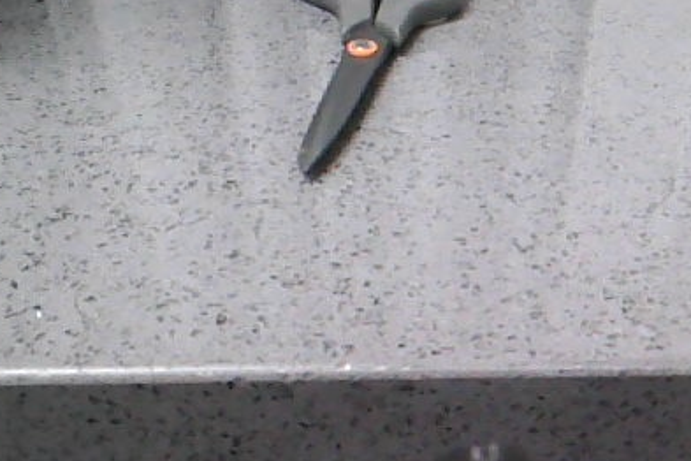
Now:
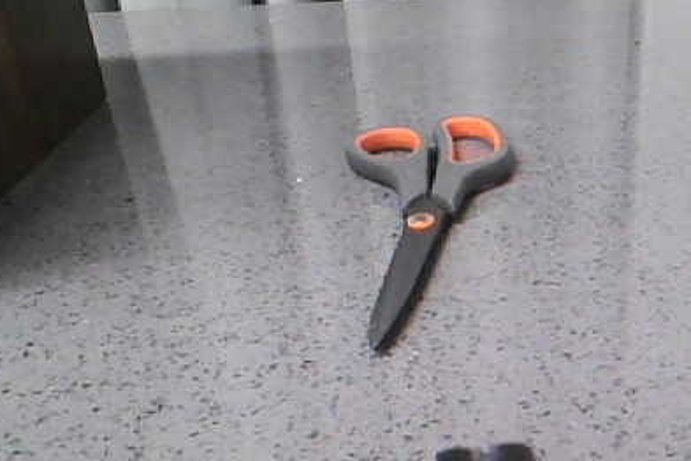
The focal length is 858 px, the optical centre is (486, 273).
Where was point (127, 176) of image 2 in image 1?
out of view
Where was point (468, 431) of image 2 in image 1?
[400, 263]
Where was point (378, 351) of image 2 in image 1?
[309, 177]
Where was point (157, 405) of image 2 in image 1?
[61, 213]
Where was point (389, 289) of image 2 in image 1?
[324, 114]
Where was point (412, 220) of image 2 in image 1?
[353, 46]
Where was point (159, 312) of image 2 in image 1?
[67, 118]
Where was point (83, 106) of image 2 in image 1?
out of view
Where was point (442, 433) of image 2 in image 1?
[372, 263]
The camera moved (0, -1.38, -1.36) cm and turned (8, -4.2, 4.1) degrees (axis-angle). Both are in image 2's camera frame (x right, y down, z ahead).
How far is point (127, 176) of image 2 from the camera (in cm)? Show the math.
Same point in image 1: out of view, so can't triangulate
Estimated depth ~ 40.8 cm
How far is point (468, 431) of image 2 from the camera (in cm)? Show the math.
Same point in image 1: (400, 263)
Lens distortion: small
Without the rotation = (400, 263) rotated by (-8, 4.2, -4.1) degrees = (467, 387)
Disparity in y = 387 - 431 = -44 px
Pixels from centre = 387 - 273 = 114 px
Depth = (focal length * move down - pixels from centre * move ahead) / disparity = (858 * (-1.38) - 114 * (-1.36)) / (-44) = (-1184.04 - (-155.04)) / (-44) = -1029 / (-44) = 23.4 cm
